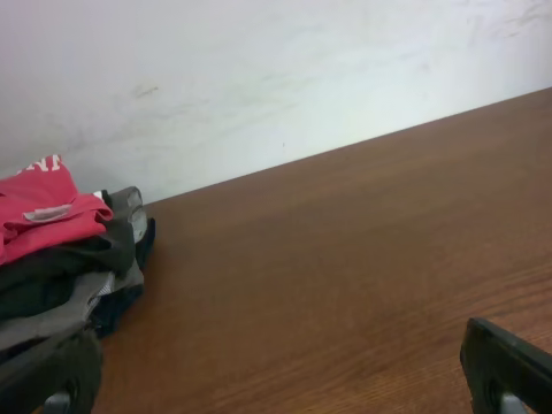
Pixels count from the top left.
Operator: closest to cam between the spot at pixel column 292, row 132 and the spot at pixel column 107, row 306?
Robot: The spot at pixel column 107, row 306
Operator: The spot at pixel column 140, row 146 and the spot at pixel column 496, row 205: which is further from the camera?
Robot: The spot at pixel column 140, row 146
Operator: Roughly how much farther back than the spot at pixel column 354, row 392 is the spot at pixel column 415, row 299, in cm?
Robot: About 6.1cm
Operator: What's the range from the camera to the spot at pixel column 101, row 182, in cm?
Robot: About 59.0cm
